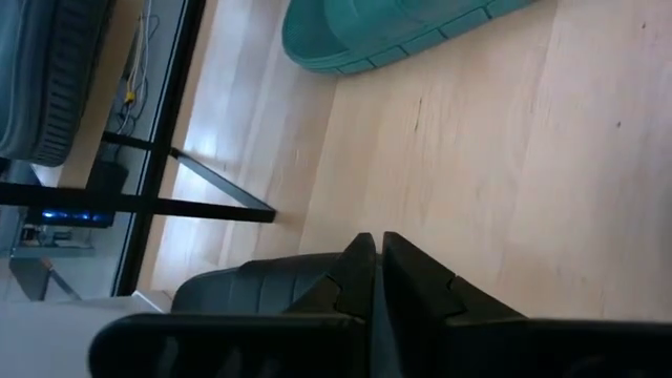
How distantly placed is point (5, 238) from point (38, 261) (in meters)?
0.93

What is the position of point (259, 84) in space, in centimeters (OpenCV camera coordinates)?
(-7.5, -10.3, 32.2)

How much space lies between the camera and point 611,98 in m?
0.16

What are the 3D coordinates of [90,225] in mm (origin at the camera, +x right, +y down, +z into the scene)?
(-1890, 248, 2561)

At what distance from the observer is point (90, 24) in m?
0.12

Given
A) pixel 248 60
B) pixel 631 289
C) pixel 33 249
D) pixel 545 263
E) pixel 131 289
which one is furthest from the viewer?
pixel 33 249

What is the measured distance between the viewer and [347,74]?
10.24 inches

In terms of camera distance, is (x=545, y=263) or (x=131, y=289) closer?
(x=545, y=263)

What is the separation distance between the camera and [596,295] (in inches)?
5.93

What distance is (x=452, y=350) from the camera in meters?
0.05

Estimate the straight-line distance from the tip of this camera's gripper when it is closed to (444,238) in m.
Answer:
0.10

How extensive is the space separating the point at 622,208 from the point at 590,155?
2.7cm

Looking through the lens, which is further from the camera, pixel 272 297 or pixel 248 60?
pixel 248 60

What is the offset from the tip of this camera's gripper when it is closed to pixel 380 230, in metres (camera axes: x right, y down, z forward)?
(0.017, 0.006, 0.111)

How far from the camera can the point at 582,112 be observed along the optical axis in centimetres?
16.6

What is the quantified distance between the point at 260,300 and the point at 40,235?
3.24 m

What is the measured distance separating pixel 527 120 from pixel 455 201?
0.06 m

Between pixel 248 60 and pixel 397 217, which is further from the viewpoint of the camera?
pixel 248 60

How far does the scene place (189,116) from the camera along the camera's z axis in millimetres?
389

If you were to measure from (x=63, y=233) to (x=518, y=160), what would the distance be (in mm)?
3358

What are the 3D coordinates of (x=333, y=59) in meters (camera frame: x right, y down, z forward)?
(-0.004, -0.093, 0.236)

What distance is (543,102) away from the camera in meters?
0.18

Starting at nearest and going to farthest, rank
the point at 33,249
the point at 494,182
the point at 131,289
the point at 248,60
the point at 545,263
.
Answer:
the point at 545,263 < the point at 494,182 < the point at 248,60 < the point at 131,289 < the point at 33,249

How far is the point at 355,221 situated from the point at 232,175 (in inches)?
5.82

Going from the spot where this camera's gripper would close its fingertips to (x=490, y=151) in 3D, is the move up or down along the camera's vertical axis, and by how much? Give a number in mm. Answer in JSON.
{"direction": "up", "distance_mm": 42}

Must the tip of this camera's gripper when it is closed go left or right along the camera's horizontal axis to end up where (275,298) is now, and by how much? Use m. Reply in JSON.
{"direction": "left", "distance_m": 0.045}

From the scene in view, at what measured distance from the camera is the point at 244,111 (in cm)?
32.8
